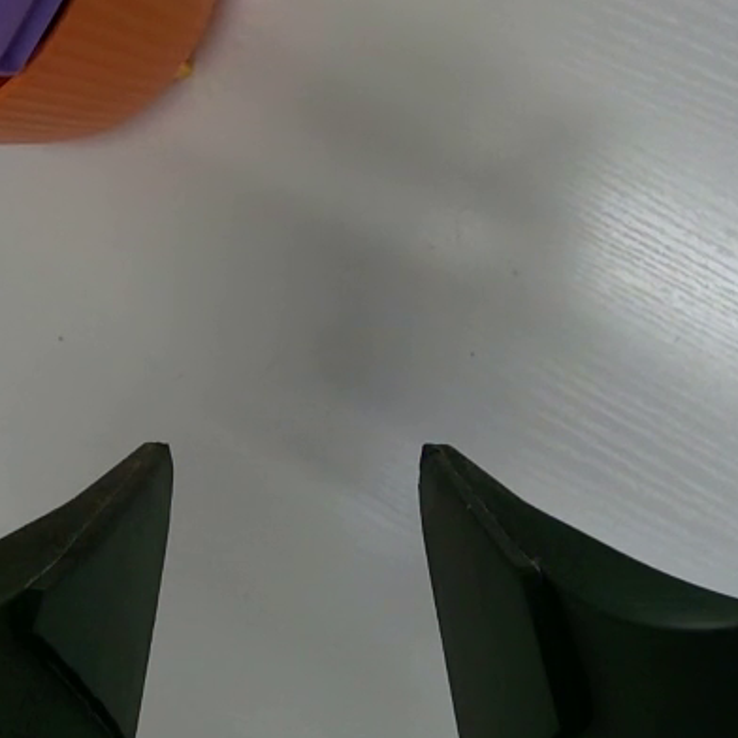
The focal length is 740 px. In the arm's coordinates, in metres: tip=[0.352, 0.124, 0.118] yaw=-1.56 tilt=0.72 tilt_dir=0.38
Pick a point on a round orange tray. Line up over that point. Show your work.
Round orange tray: at (136, 14)
Spot straight below the gripper: (406, 345)
Offset right in the picture ≈ -0.067 m
Offset up in the picture ≈ 0.104 m
Picture right, in the arm's axes = (cos(yaw), sin(yaw)) = (cos(-1.56), sin(-1.56)) = (0.011, -1.000)
Picture up, in the arm's axes = (-sin(yaw), cos(yaw)) = (1.000, 0.011)
Move = offset right × picture right + offset up × picture up = -0.067 × (0.011, -1.000) + 0.104 × (1.000, 0.011) = (0.103, 0.068) m
New position = tip + move = (0.352, 0.124) + (0.103, 0.068) = (0.455, 0.192) m
Distance to move = √(0.103² + 0.068²) = 0.123 m
Lined up already (within 0.02 m)? 0.123 ≥ 0.02, so no
